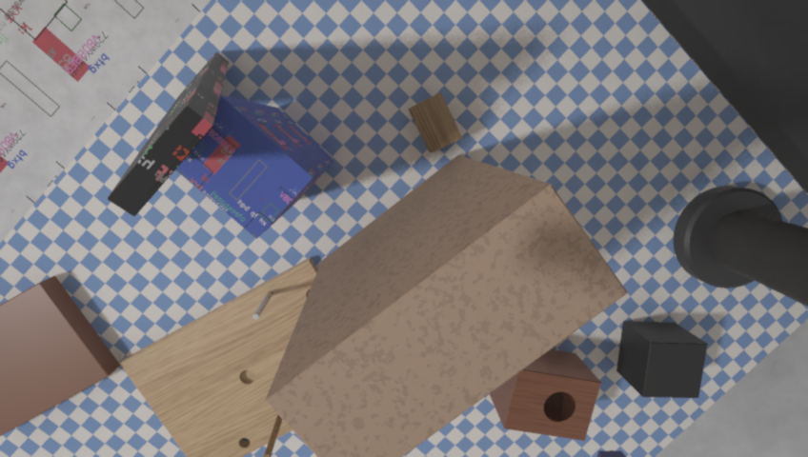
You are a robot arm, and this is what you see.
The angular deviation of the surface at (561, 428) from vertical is 90°.
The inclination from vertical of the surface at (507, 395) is 1°.
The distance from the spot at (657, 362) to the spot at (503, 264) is 0.298 meters.
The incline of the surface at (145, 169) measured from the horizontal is 18°.
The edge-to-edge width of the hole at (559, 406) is 0.027 meters.
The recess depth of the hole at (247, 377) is 0.006 meters.
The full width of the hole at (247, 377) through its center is 0.014 meters.
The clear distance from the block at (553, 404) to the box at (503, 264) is 0.104 meters.
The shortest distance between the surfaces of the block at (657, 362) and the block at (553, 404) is 0.041 meters.
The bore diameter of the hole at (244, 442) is 0.010 meters.
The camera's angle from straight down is 11°.
